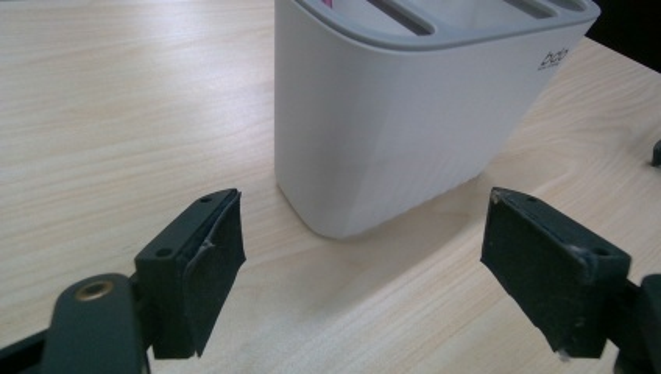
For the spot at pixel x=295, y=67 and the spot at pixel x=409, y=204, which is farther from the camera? spot at pixel x=409, y=204
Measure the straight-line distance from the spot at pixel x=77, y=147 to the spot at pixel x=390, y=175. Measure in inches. 7.3
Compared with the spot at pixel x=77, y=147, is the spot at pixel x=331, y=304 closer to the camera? Yes.
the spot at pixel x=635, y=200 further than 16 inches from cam No.
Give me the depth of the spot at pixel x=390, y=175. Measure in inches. 6.1
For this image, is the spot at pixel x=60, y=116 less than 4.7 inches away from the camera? No.
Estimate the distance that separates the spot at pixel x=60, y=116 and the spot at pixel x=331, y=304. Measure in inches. 8.2
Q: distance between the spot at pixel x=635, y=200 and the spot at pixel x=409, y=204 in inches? 7.6
